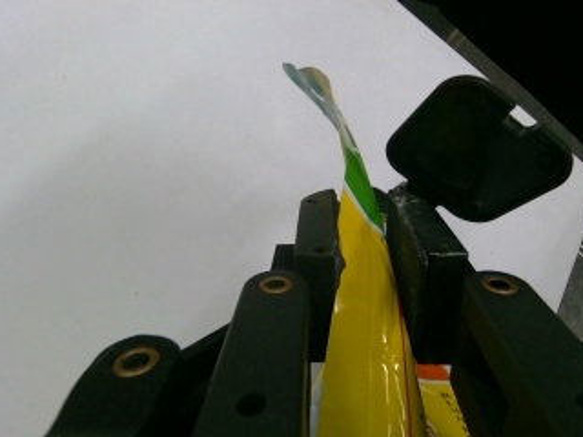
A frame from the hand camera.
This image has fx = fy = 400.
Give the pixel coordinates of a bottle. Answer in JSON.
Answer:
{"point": null}
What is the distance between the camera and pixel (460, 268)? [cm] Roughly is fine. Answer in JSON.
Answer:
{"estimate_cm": 8}
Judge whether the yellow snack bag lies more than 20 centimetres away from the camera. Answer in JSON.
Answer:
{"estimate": false}
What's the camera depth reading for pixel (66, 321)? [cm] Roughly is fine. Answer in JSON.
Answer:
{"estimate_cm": 24}
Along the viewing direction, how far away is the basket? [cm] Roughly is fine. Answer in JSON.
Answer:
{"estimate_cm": null}
